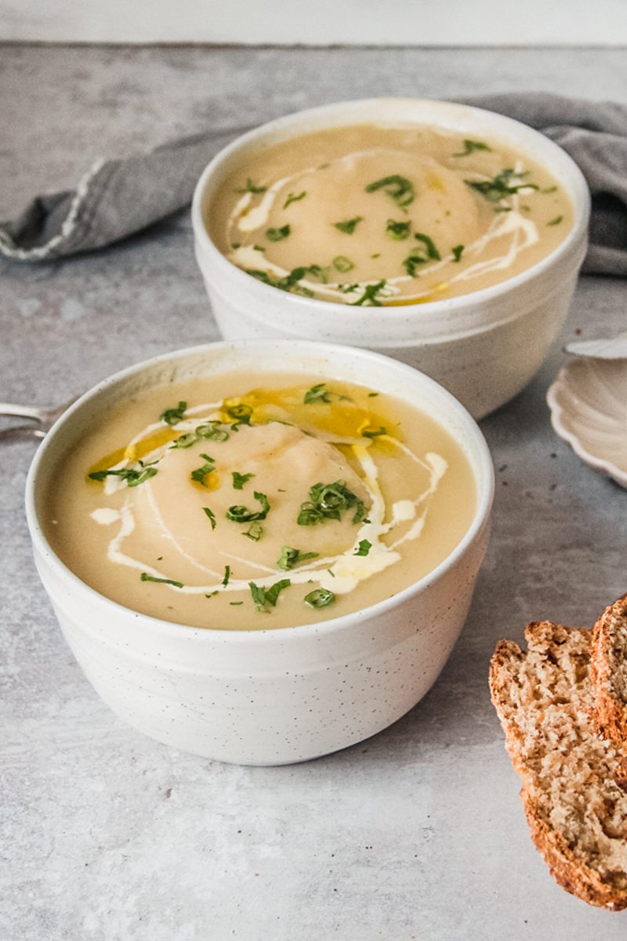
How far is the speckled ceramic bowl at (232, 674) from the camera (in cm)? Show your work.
Opposite edges: (29, 534), (490, 534)
Actual span ~ 13.0 cm
Apparent span = 490 - 29 = 461 px
Focal length ~ 2830 px
Depth = focal length * actual span / apparent span = 2830 * 13.0 / 461 = 79.8 cm
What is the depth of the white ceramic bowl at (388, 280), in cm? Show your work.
Opposite edges: (193, 242), (588, 242)
Actual span ~ 12.8 cm
Apparent span = 588 - 193 = 395 px
Depth = focal length * actual span / apparent span = 2830 * 12.8 / 395 = 91.7 cm
